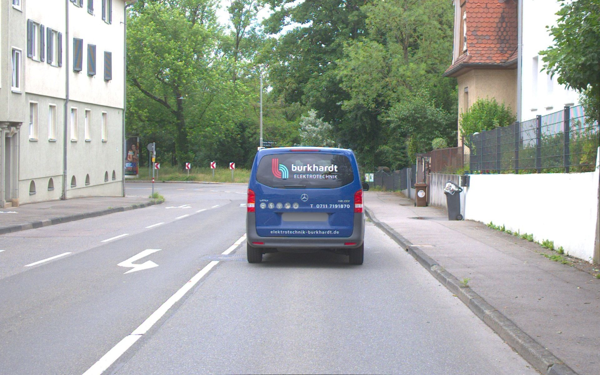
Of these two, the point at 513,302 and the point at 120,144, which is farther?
the point at 120,144

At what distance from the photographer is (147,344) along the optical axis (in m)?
9.41

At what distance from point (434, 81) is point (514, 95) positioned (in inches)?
455

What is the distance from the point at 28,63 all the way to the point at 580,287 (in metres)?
28.1

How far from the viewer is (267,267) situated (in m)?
16.5

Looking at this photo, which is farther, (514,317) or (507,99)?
(507,99)

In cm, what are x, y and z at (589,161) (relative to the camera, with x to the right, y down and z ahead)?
(485, -38, 1784)

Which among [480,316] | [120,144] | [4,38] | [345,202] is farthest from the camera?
[120,144]

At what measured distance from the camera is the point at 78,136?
151 ft

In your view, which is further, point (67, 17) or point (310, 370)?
point (67, 17)

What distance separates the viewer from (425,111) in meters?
46.1

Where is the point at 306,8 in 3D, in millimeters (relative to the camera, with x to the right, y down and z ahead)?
(493, -10271, 63237)

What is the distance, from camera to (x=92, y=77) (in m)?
48.2

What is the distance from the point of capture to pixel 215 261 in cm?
1764

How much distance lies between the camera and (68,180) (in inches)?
1750

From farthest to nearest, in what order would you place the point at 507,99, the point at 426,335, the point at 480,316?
the point at 507,99 → the point at 480,316 → the point at 426,335

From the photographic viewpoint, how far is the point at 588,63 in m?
13.3

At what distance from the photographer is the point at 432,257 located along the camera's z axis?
17719 millimetres

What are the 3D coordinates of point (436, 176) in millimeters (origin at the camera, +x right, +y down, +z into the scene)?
(5664, -282, 43973)

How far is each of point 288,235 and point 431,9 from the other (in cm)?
3389

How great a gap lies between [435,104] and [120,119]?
17.8 meters

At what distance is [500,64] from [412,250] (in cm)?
1868

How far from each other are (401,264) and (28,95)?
23.2 meters
